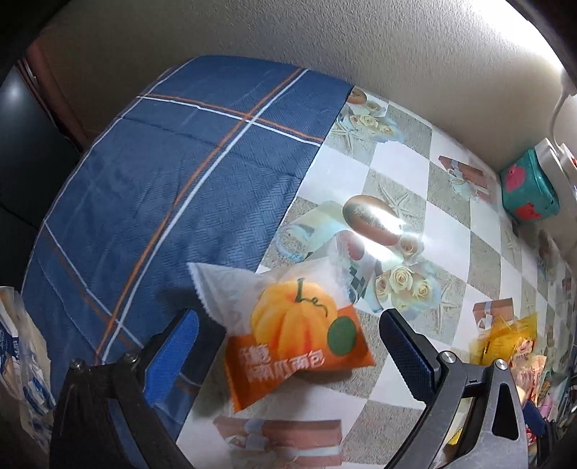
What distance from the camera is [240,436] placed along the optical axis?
0.116 m

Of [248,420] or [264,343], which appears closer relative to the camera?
[264,343]

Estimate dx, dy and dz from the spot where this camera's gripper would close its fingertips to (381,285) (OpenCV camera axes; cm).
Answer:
(7.2, -0.6, 2.6)

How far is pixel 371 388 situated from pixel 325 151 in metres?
0.205

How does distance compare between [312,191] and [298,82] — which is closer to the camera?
[312,191]

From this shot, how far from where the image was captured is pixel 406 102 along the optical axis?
0.728 ft

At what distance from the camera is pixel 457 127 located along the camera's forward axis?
0.676 feet

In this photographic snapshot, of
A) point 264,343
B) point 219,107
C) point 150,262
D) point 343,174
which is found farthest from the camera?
point 219,107

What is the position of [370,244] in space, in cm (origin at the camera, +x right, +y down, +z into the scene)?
(6.5, -0.3, 16.6)

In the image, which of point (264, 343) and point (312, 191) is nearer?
point (264, 343)

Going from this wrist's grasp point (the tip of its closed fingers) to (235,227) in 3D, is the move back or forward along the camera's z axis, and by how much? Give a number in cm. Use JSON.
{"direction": "forward", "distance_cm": 3.3}

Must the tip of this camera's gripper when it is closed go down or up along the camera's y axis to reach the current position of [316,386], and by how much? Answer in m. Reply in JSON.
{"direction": "down", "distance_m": 0.062}

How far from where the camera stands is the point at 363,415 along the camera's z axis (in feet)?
0.412

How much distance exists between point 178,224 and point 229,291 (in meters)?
0.089

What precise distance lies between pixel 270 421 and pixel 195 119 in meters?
0.289

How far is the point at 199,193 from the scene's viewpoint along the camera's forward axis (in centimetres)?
17.1

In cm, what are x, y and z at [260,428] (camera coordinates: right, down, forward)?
(-1.9, 13.0, 12.0)

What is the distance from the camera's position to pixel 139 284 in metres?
0.145

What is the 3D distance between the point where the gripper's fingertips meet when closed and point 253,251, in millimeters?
49

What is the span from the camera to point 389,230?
0.170m

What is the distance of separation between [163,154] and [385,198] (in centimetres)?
21.7

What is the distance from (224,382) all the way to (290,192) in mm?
153

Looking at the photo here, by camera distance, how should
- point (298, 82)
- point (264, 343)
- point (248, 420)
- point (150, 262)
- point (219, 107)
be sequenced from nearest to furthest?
point (264, 343) → point (248, 420) → point (150, 262) → point (219, 107) → point (298, 82)

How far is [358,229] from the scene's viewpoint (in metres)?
0.169

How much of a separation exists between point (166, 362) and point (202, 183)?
14.6 centimetres

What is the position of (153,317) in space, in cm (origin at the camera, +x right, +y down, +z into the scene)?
(-10.1, 5.2, 13.9)

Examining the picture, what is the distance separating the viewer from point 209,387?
0.418 ft
